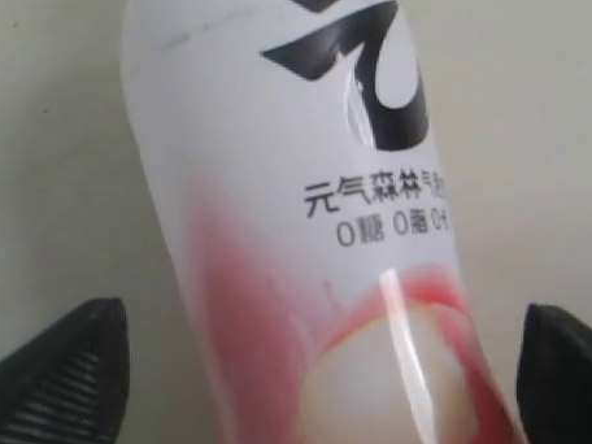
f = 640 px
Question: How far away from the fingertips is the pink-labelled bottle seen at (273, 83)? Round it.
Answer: 2 in.

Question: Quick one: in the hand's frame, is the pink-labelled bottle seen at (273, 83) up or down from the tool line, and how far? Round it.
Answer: Up 2 in.

